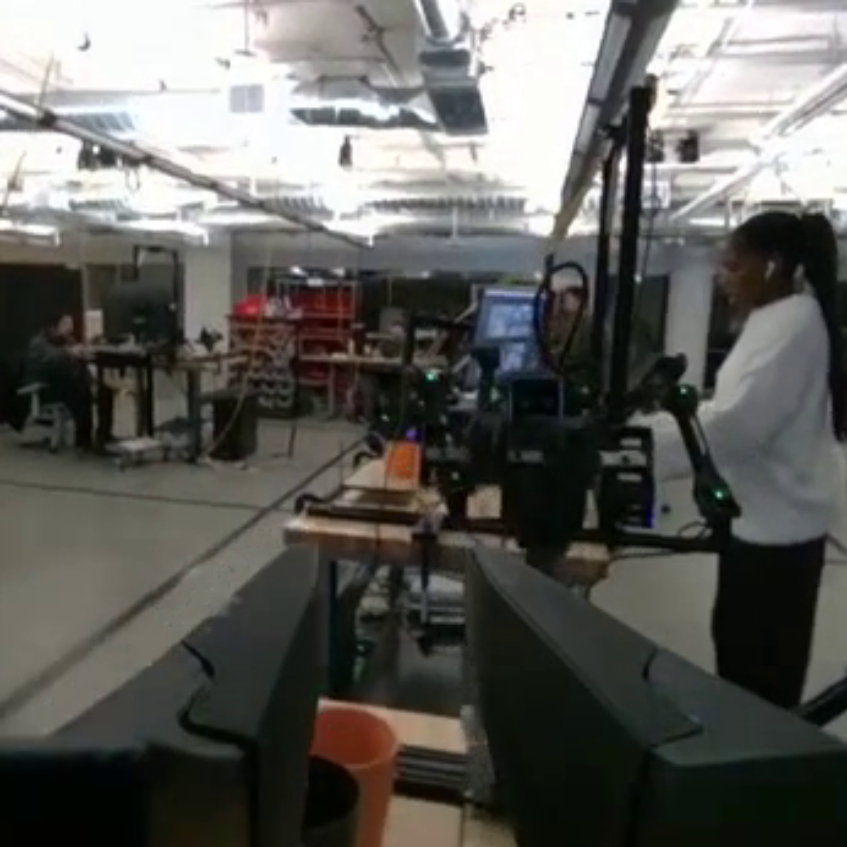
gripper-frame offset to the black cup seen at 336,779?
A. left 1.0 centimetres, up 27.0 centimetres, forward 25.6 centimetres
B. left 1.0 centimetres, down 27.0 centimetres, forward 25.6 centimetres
B
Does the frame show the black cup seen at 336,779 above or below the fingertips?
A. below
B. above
A
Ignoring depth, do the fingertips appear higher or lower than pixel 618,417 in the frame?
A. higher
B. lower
B
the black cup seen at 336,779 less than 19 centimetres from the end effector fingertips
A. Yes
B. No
B
